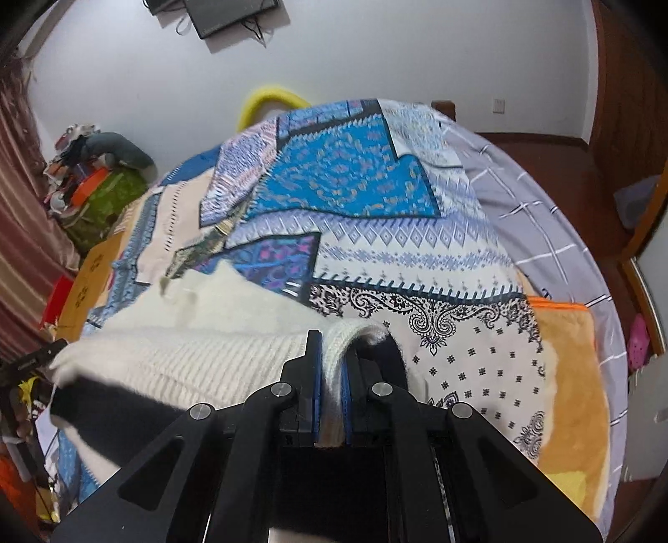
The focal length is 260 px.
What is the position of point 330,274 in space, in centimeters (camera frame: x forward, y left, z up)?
(22.8, -0.4, 0.3)

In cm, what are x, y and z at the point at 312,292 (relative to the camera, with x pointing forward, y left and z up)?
(21.5, 1.1, -1.2)

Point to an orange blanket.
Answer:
(572,376)

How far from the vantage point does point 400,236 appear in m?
0.279

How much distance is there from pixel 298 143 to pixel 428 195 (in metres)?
0.280

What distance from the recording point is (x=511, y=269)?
0.750 ft

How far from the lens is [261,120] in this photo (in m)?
1.159

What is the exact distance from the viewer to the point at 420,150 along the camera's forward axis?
365mm

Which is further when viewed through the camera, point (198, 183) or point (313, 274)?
point (198, 183)

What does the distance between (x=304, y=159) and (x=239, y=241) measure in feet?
0.732

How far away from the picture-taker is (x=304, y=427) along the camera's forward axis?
0.209ft

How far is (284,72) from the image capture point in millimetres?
953

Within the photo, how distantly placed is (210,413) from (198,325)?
6.29 inches

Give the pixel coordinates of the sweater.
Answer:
(201, 351)

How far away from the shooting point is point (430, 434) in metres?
0.062

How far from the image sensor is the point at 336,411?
0.294ft

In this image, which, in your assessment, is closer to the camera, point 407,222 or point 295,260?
point 295,260

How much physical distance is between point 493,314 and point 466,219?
11.5 centimetres

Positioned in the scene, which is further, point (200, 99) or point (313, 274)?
point (200, 99)
